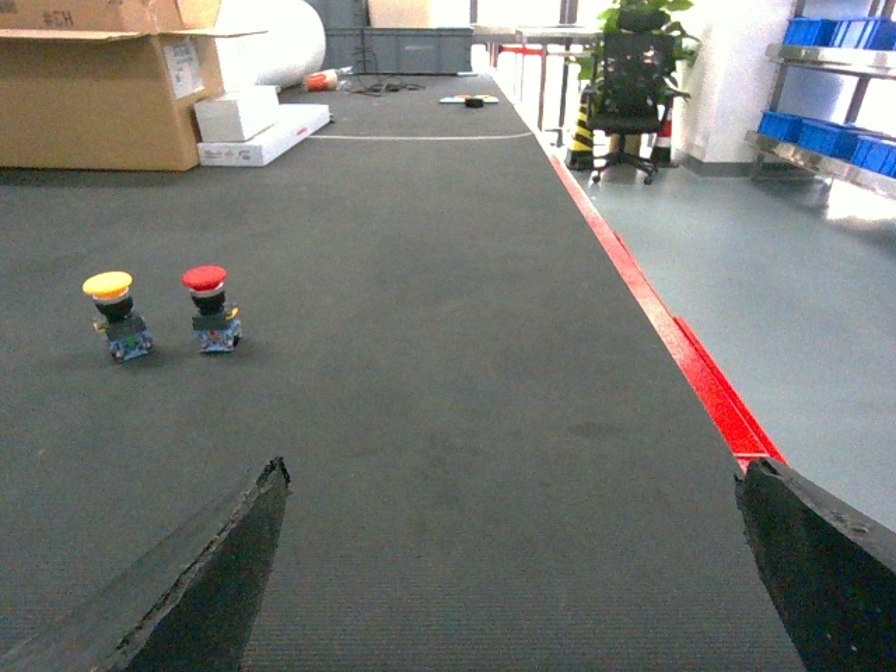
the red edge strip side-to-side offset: Right 21.9 centimeters
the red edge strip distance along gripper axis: 27.5 centimeters
